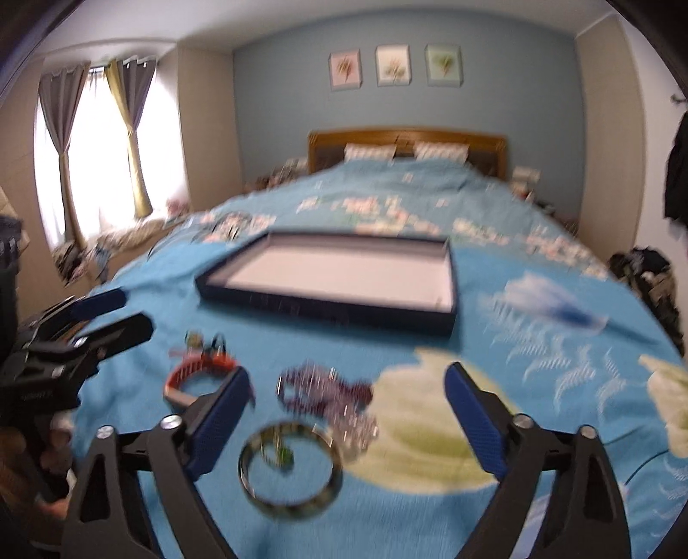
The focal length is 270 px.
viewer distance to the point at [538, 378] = 6.6 in
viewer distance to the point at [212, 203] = 93.6 in
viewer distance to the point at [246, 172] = 105.5 in
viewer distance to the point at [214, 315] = 10.8 in
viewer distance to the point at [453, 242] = 24.6 in
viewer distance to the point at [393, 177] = 60.6 in
